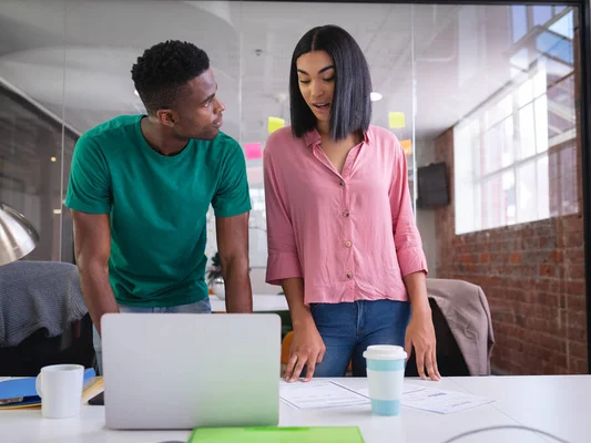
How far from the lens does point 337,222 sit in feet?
5.54

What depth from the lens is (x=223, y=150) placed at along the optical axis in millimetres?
1689

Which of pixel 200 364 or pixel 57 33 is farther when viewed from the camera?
pixel 57 33

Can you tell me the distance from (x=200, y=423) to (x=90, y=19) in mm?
3241

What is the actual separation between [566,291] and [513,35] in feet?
5.01

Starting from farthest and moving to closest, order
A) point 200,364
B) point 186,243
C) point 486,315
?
point 486,315 > point 186,243 > point 200,364

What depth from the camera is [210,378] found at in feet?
3.30

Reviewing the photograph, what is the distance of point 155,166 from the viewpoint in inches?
64.2

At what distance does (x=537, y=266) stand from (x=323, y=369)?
8.08 ft

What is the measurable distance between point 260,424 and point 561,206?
3107 millimetres

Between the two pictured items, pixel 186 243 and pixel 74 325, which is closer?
pixel 186 243

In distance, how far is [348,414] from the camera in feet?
3.78

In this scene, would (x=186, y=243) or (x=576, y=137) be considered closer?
(x=186, y=243)

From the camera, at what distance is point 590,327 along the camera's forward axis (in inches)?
142

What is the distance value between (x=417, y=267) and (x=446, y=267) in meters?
2.12

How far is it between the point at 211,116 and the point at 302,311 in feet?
1.78

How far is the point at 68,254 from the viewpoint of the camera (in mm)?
3673

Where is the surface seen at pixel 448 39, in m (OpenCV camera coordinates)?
(0.90, -1.08, 3.81)

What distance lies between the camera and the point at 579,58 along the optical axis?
371 cm

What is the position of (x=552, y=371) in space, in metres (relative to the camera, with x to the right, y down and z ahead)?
(1.45, 0.85, 3.65)

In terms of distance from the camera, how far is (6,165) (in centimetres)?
364

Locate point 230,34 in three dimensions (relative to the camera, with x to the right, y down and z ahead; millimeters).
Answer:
(-382, -1092, 3774)

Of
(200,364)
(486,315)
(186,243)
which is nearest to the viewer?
(200,364)
